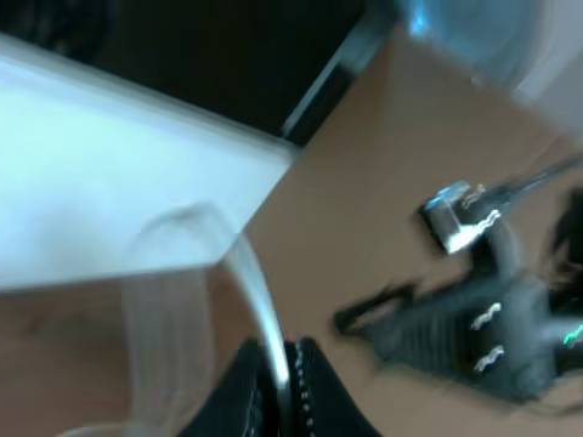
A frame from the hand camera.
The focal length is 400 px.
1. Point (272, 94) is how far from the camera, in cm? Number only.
89.7
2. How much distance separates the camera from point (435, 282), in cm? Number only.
85.6
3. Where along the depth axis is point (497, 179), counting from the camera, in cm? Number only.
81.1
